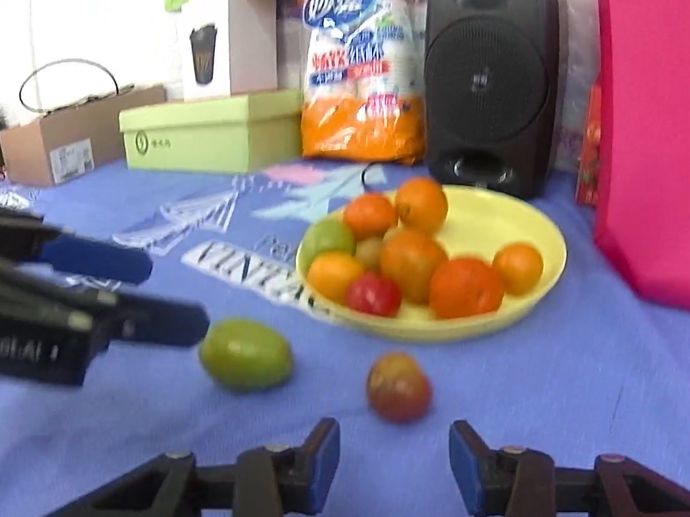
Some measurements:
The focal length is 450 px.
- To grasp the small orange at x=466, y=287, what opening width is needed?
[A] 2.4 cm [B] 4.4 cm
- [B]
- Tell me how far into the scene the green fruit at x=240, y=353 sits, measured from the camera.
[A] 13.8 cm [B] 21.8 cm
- [B]
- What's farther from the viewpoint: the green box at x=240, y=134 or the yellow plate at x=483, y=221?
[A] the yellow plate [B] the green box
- [B]
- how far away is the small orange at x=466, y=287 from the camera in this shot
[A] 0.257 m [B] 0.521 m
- [A]
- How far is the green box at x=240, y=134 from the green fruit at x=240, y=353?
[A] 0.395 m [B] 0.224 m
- [A]
